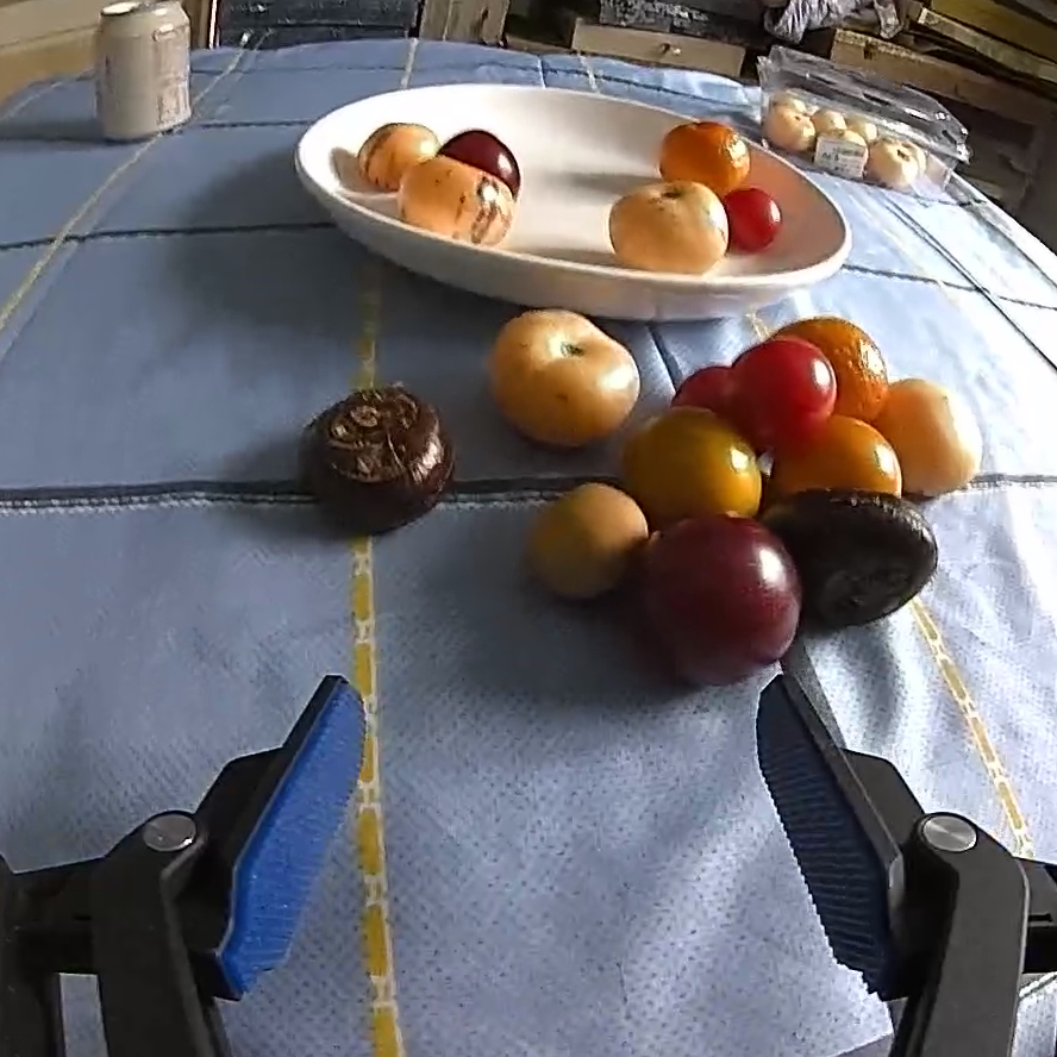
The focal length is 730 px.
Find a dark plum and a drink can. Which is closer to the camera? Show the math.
Dark plum: pixel (721, 601), depth ≈ 15.1 cm
Drink can: pixel (144, 69), depth ≈ 33.4 cm
Comparison: 15.1 < 33.4
Answer: dark plum
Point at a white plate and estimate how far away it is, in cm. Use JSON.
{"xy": [585, 158], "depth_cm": 39.1}
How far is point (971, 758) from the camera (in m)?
0.164
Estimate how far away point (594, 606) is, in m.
0.182
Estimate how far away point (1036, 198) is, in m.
1.448
